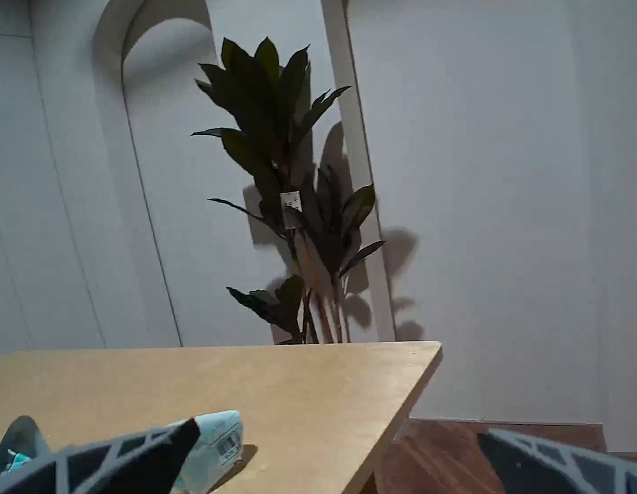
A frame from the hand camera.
| the surface at (110, 117)/the surface at (536, 356) closer to camera | surface at (536, 356) |
| depth of the surface at (342, 45) (m) | 1.66 |
| distant one of the surface at (336, 296), the surface at (78, 275) | surface at (78, 275) |
| real distance the surface at (342, 45) to the surface at (110, 117) (m) | 1.30 |
| the surface at (234, 269) depth estimate (m) | 2.15 |
